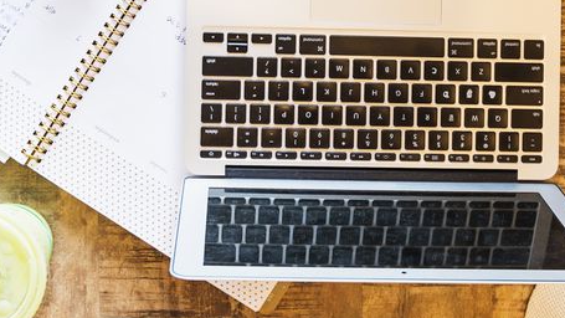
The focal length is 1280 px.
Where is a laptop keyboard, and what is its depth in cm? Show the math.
Pixel: (371, 98)
Opposite edges: (200, 93), (540, 101)
Size in the image = sqrt((540 - 200)**2 + (101 - 93)**2) = 340 px
True size ~ 26.7 cm
Depth = focal length * true size / size in the image = 1280 * 26.7 / 340 = 100.5 cm
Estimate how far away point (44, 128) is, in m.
1.02
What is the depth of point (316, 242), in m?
0.94
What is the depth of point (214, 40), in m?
1.00
